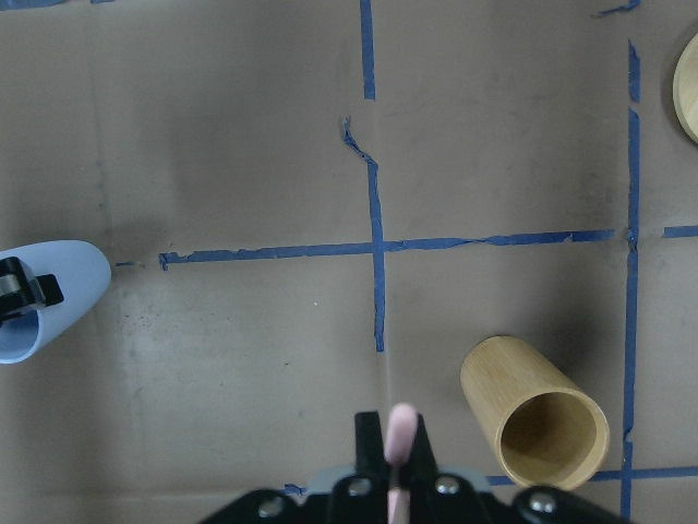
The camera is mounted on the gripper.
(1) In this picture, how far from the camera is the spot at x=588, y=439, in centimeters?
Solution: 37.7
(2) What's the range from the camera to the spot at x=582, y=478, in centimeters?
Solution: 36.3
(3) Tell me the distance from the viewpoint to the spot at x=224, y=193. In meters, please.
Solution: 0.469
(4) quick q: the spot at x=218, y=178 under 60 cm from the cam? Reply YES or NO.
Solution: YES
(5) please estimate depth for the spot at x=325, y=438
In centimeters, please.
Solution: 49.9
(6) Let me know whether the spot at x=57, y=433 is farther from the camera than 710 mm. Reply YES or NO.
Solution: NO
